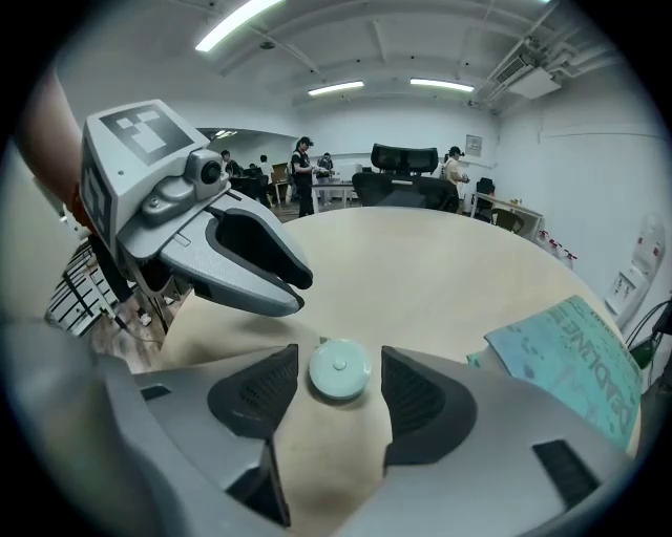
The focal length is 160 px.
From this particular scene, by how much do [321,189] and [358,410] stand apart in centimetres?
217.4

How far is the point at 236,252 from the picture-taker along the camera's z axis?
0.447 ft

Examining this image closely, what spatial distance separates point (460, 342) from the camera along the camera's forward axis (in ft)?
0.438

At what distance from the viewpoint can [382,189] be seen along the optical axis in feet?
2.344

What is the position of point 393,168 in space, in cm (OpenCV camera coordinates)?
(25.6, -49.6, 67.3)

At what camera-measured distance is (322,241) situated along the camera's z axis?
369 mm

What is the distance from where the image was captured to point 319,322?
173mm

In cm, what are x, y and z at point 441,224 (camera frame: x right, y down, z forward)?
(34.1, -15.3, 47.2)

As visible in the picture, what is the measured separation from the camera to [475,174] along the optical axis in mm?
2847

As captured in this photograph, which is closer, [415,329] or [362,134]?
[415,329]

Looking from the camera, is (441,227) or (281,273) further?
(441,227)

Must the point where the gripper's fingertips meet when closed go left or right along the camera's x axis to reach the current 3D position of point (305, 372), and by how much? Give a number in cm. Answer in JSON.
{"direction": "left", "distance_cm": 2.4}

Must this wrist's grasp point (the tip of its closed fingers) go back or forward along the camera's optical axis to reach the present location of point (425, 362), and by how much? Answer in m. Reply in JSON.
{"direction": "back", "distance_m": 0.039}

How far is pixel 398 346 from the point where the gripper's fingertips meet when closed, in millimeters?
75

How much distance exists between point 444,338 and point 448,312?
0.042 metres

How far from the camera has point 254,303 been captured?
0.094 meters

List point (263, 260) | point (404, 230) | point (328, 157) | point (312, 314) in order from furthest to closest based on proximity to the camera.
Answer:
point (328, 157) → point (404, 230) → point (312, 314) → point (263, 260)

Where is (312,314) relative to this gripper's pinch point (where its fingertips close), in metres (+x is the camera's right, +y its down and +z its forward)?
(-0.026, -0.001, 0.077)

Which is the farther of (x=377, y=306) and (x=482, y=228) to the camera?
(x=482, y=228)

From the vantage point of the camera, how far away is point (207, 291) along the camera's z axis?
81 millimetres

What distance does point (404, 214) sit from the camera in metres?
0.578

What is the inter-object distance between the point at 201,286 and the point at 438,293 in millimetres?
254

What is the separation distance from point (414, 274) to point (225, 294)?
0.246 metres

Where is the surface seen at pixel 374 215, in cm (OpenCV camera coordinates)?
(12.6, -20.4, 56.6)

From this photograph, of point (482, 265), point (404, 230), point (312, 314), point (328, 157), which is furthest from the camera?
point (328, 157)

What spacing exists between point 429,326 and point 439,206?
76.5 cm

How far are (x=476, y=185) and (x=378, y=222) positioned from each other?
4.565 m
